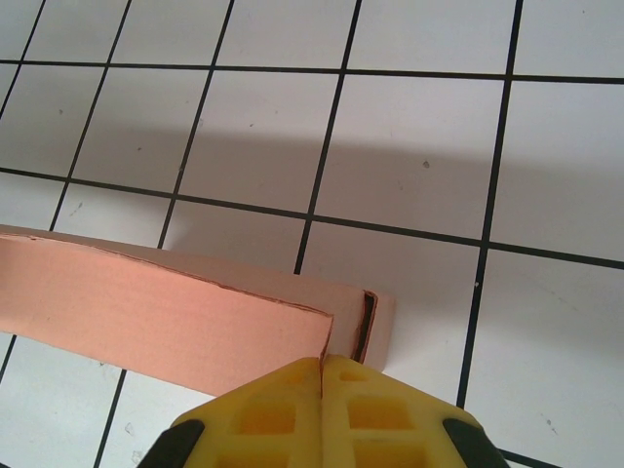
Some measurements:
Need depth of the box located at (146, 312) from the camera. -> 132 mm
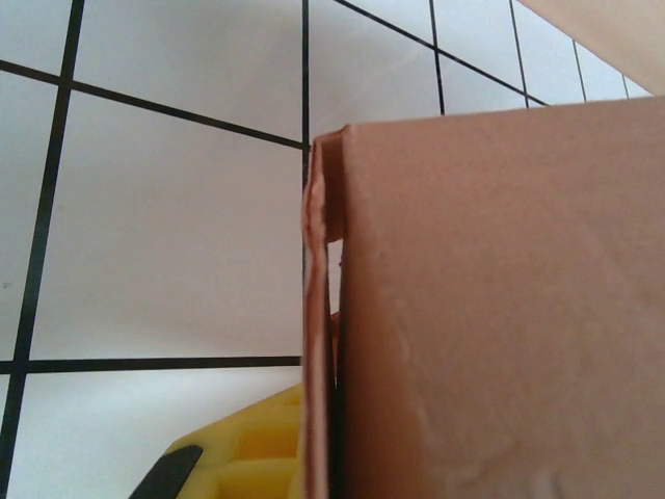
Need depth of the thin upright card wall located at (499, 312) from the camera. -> 38 mm
